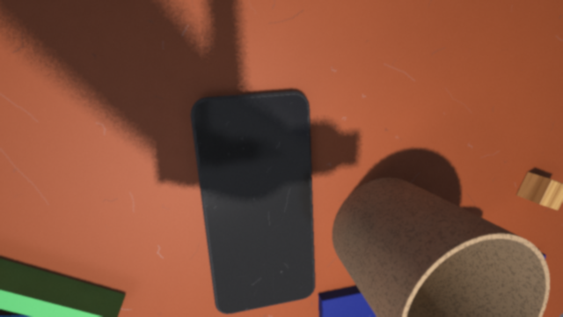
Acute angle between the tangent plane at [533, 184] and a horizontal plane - 90°
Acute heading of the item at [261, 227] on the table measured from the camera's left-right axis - 87°
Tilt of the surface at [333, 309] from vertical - 90°
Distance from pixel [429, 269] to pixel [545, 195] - 17.4 cm
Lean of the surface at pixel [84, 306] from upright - 1°
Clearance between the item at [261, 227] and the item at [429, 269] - 1.6 cm
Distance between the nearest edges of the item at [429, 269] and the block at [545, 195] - 5.8 cm
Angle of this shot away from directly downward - 19°
